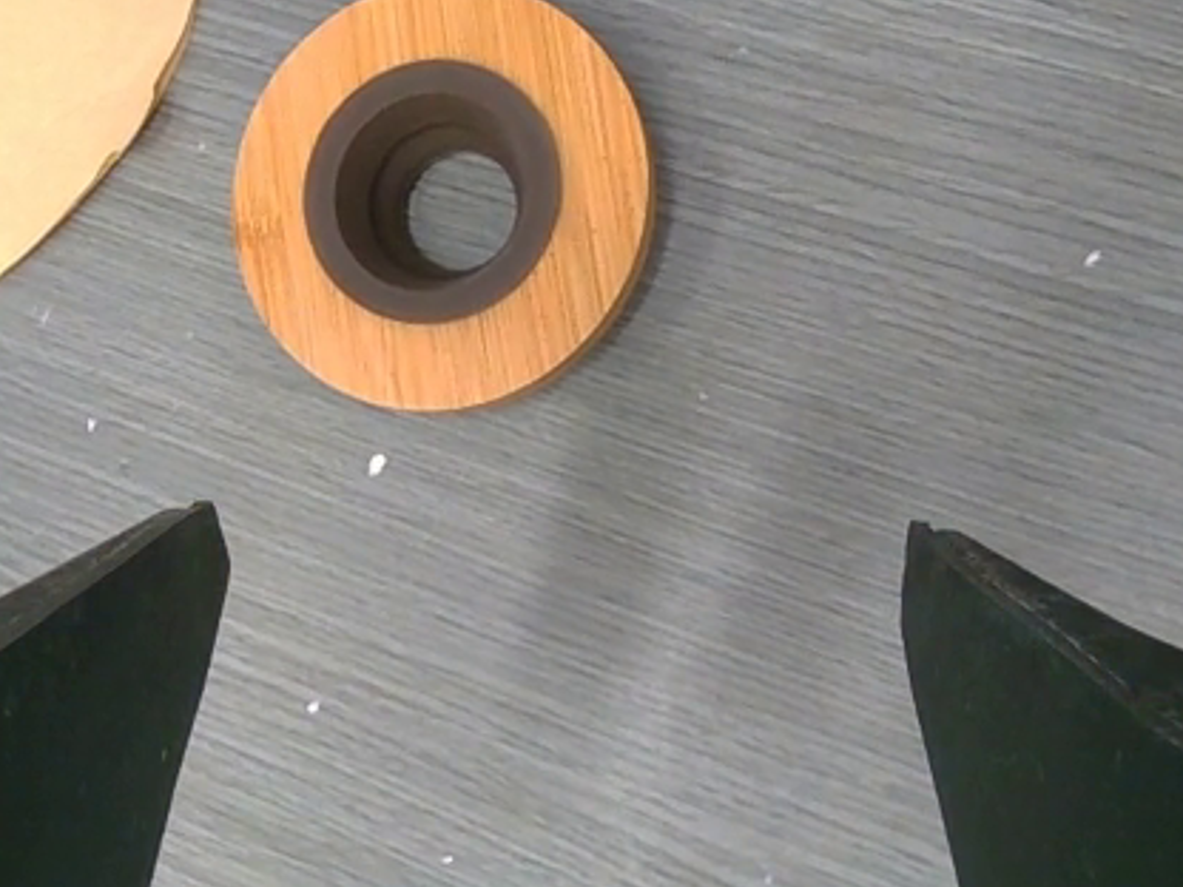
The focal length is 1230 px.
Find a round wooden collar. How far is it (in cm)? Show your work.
Pixel: (450, 66)
Opposite edges: (234, 196), (652, 196)
Size in pixels = 652 - 234 = 418 px
Real size: about 10.0 cm
Distance from the camera = focal length * real size / size in pixels = 1230 * 10.0 / 418 = 29.4 cm
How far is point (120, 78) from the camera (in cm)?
32.4
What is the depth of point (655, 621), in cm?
28.8
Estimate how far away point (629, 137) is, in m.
0.270
